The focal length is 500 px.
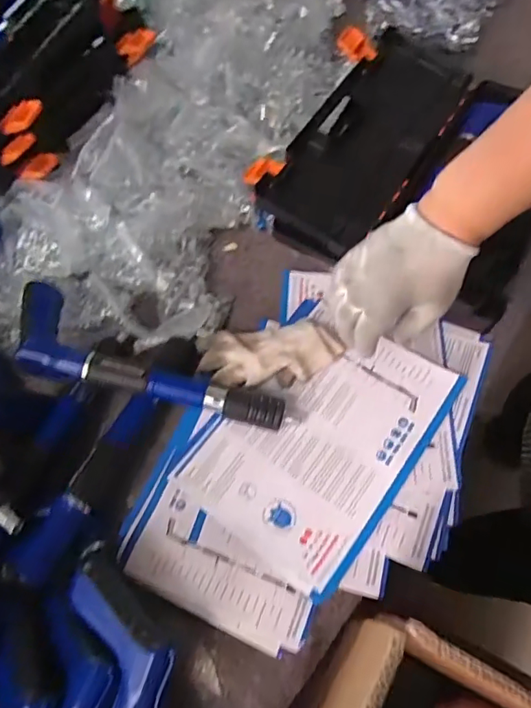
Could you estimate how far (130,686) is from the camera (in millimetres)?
384

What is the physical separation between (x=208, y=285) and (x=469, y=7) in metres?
0.60

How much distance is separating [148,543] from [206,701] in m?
0.14

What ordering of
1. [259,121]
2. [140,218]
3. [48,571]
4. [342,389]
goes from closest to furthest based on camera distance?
[48,571] → [342,389] → [140,218] → [259,121]

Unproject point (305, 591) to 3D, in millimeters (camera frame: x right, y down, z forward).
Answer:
(36, 212, 444)

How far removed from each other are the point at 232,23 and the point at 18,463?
68.4cm

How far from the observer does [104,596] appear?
41.2 cm

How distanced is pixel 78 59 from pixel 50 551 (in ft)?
2.37

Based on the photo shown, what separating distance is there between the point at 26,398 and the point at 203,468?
20.2 centimetres

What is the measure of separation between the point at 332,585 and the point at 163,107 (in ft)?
2.01

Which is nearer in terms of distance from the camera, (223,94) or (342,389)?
(342,389)

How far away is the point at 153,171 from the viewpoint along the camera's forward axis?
63.2cm

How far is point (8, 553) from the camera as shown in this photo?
1.453ft

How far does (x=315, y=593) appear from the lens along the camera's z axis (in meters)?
0.44

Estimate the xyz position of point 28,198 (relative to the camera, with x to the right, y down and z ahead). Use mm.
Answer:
(-306, -201, 641)

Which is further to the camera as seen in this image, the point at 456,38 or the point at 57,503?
the point at 456,38

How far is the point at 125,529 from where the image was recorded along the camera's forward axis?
0.50 m

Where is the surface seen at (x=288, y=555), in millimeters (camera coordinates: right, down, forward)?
(21, 188, 464)

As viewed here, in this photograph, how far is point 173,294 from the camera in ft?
1.98

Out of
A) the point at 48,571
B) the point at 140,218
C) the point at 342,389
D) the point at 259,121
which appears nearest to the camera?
the point at 48,571

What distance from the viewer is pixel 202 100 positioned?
669mm

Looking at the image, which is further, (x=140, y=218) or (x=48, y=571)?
(x=140, y=218)

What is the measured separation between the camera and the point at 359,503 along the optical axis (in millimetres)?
480
